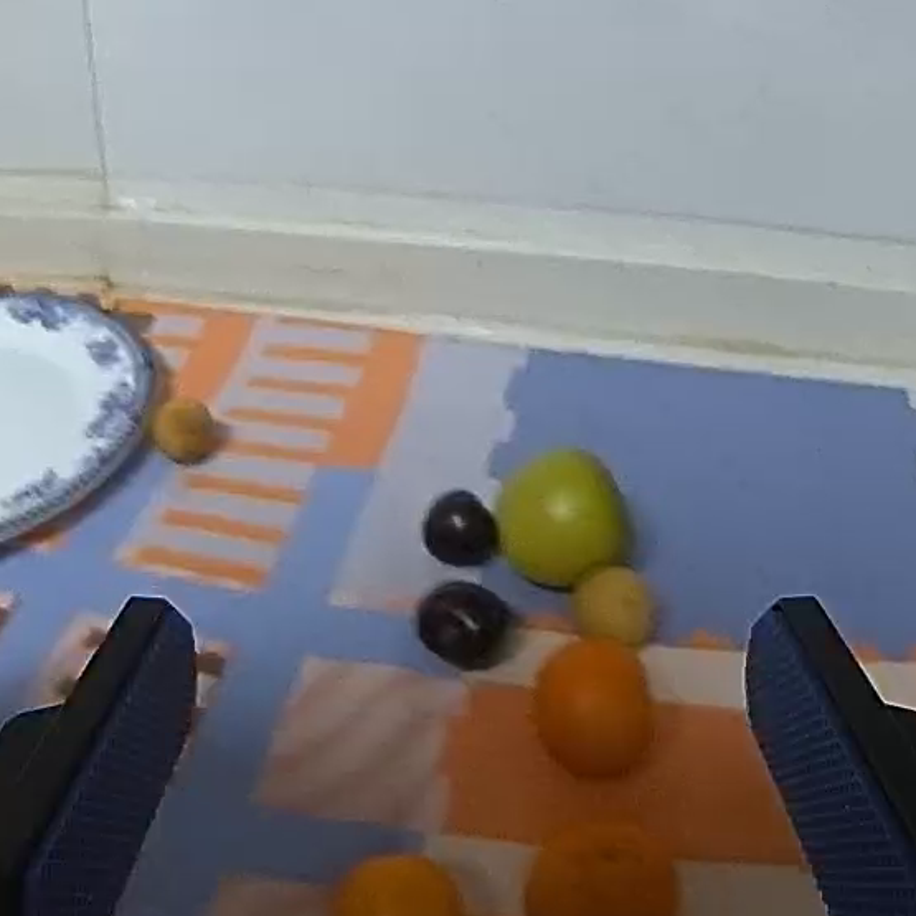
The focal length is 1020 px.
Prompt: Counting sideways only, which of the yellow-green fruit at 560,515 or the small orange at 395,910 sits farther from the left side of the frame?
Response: the yellow-green fruit

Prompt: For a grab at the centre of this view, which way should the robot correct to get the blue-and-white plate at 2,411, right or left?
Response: left

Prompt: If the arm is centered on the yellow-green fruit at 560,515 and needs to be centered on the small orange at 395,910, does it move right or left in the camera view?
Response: left

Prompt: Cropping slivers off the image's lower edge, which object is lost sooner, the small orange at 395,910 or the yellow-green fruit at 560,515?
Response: the small orange

